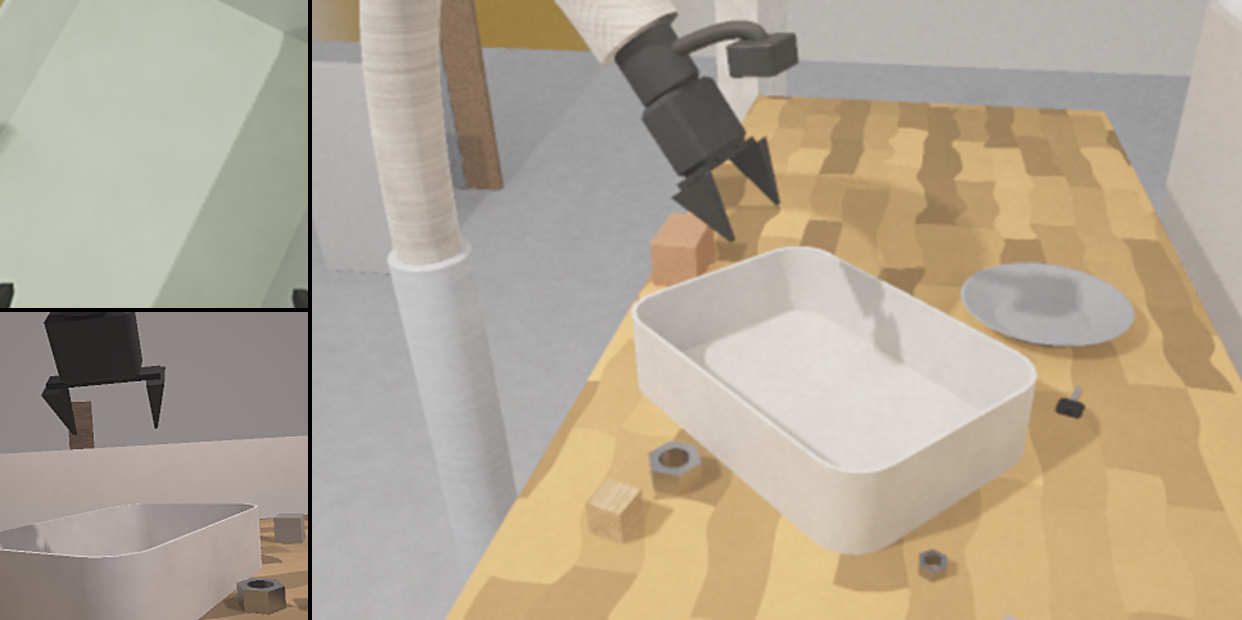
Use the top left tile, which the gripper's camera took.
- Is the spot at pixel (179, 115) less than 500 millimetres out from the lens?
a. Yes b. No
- a. Yes
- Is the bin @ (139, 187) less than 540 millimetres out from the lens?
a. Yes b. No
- a. Yes
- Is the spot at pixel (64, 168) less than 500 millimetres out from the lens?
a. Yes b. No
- a. Yes
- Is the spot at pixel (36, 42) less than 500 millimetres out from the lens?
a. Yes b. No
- a. Yes
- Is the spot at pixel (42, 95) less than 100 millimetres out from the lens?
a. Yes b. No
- b. No
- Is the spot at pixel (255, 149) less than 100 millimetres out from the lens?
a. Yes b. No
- b. No
